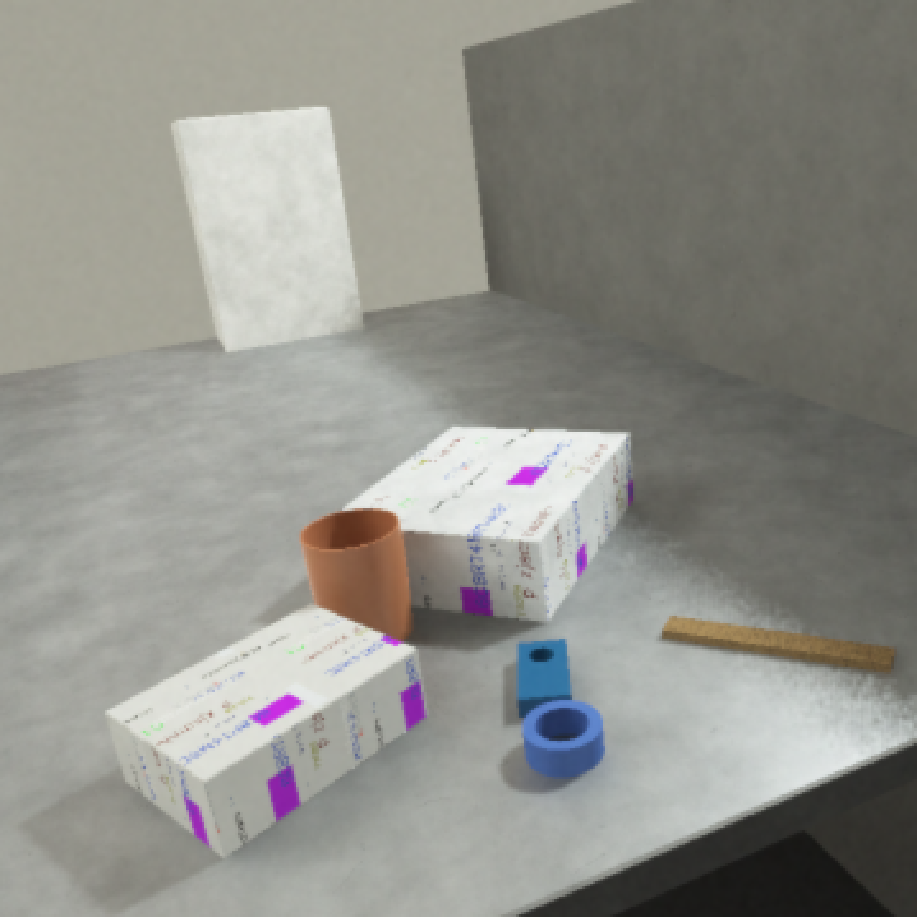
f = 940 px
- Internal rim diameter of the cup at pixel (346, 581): 69 millimetres
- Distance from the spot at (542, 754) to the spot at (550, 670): 86 millimetres
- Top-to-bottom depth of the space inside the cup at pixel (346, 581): 82 millimetres
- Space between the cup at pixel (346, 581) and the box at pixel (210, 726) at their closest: 13 millimetres
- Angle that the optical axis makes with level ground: 20 degrees
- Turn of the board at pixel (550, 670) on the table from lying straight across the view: 87 degrees
